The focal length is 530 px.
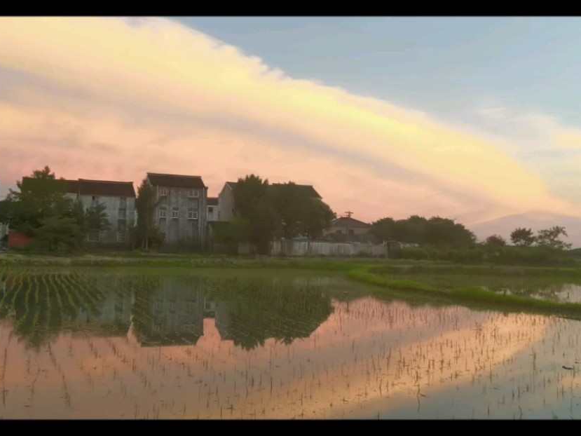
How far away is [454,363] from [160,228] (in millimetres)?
34642

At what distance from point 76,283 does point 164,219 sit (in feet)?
75.7

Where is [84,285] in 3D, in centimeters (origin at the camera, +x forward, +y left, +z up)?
(1696, 669, -220)

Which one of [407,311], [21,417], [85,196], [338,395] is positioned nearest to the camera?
[21,417]

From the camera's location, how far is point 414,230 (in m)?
49.3

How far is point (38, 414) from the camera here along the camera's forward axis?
466 cm

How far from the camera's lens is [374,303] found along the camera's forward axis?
14991 mm

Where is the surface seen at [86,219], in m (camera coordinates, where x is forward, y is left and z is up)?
(36.67, 14.32, -0.08)

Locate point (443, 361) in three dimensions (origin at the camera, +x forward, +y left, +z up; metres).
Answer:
(7.74, -2.22, -2.07)

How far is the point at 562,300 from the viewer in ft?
53.6

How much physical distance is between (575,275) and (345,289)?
1623 centimetres

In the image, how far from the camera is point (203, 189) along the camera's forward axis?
137 feet

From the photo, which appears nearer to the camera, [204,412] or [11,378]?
[204,412]

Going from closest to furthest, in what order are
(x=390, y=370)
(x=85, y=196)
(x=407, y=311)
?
(x=390, y=370)
(x=407, y=311)
(x=85, y=196)

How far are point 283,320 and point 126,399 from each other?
245 inches

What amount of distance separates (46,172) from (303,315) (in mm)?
30809

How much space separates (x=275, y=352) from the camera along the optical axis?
7915mm

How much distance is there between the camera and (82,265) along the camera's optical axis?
26.3 metres

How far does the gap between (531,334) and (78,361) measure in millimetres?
8321

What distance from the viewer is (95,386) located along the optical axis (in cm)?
563

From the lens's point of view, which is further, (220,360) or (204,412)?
(220,360)

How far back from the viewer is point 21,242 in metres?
34.7

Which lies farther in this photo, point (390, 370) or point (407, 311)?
point (407, 311)
